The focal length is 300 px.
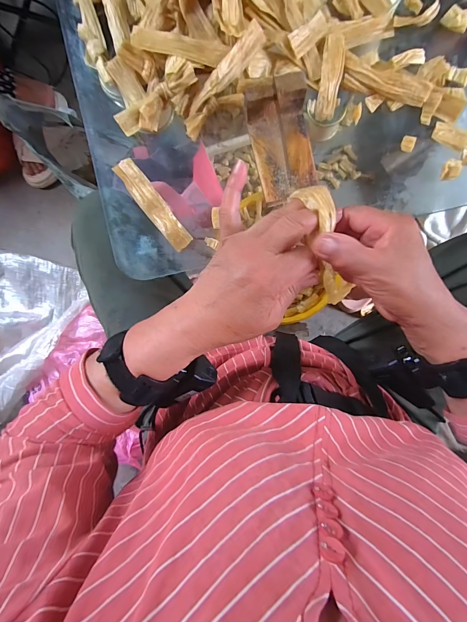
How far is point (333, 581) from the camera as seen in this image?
14.2 centimetres

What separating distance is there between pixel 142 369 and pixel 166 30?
37.6cm

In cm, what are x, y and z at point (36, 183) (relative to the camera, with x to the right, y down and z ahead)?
(-53.8, -34.8, 82.7)

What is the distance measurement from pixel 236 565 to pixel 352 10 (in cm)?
49.7

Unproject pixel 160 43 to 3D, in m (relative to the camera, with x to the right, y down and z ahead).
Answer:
(-0.080, -0.295, 0.334)

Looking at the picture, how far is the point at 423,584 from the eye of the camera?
0.458ft

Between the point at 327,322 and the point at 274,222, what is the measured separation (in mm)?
625

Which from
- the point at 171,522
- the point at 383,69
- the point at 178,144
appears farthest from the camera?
the point at 178,144

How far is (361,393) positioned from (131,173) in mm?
368

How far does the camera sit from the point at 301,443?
23.9 centimetres

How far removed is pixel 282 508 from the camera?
17.5 centimetres

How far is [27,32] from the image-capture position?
0.734 meters

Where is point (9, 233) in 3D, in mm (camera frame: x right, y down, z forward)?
(-641, -223, 867)

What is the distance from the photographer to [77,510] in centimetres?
21.5

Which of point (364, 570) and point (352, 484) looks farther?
point (352, 484)

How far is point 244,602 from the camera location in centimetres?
13.3

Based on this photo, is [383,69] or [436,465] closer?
[436,465]

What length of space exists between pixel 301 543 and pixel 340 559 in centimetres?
1.9

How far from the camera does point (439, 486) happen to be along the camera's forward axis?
18.9 cm

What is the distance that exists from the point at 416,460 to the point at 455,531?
5.5cm

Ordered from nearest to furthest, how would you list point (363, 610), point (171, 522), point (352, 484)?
point (363, 610)
point (171, 522)
point (352, 484)

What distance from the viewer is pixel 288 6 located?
1.073ft

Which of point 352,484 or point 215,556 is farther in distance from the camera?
point 352,484
